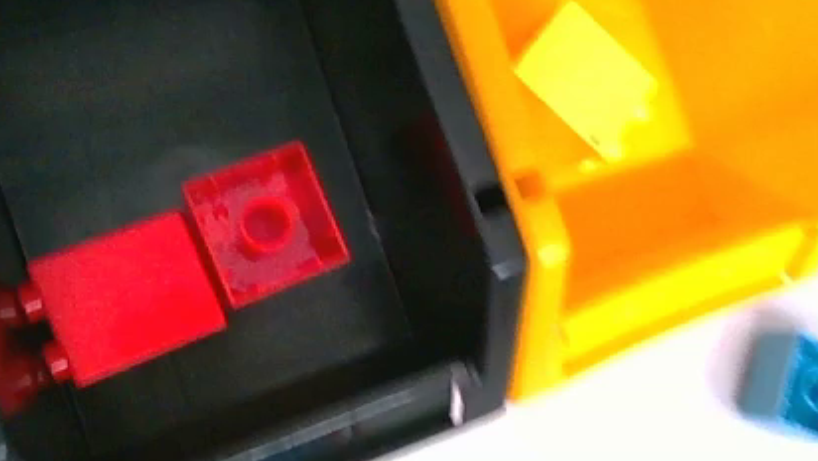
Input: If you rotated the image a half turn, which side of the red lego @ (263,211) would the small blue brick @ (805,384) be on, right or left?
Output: Left
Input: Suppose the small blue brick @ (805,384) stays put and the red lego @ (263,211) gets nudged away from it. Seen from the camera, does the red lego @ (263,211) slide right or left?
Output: Left
